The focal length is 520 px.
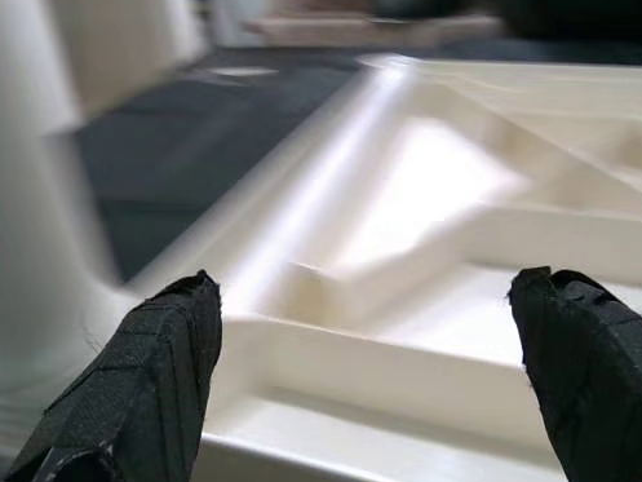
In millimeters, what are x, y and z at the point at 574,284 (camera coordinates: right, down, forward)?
(46, 8, 92)

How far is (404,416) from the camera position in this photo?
16.6 centimetres

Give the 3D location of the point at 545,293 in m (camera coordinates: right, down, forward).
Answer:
(0.040, 0.010, 0.092)

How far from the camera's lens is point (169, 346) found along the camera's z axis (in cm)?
7.6

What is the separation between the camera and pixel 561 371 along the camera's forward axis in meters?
0.085

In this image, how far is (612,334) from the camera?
0.075 m

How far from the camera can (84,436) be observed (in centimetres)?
6.1

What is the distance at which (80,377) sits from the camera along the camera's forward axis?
0.069 metres

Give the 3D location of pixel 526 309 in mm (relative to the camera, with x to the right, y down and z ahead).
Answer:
(40, 13, 99)

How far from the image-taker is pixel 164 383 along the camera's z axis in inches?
2.90

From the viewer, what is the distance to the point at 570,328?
3.25 inches

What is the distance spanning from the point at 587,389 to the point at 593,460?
0.010m

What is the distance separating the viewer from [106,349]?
74mm
